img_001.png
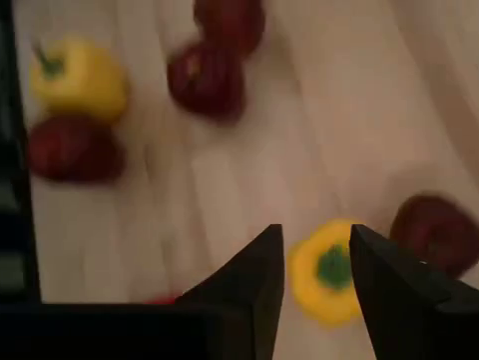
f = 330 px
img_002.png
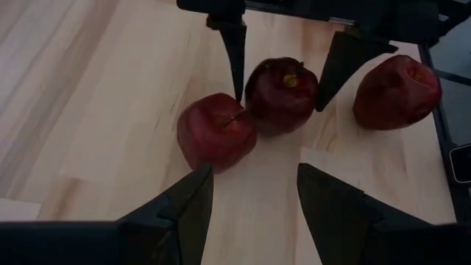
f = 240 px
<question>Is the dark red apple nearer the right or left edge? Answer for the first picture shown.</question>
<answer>Left.</answer>
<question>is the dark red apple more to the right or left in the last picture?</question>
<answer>Right.</answer>
